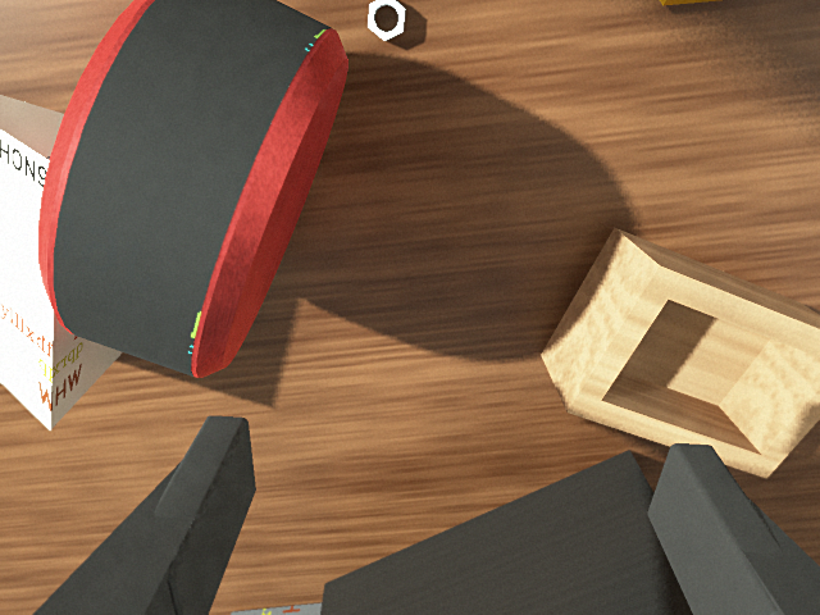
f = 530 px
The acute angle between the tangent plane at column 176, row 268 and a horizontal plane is 4°.
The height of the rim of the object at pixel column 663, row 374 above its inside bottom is 0.027 metres.
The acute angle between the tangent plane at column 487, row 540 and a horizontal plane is 90°.
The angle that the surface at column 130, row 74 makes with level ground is 36°.
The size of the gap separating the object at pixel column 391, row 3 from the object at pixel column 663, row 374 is 0.090 metres.
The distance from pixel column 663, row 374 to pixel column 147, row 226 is 0.174 metres.
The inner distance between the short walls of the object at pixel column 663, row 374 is 0.060 metres.
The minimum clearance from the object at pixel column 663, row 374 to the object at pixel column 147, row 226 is 0.095 metres.
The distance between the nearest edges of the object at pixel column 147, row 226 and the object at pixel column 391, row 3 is 0.017 metres.
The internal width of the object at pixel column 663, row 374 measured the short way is 0.037 metres.
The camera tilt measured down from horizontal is 64°.
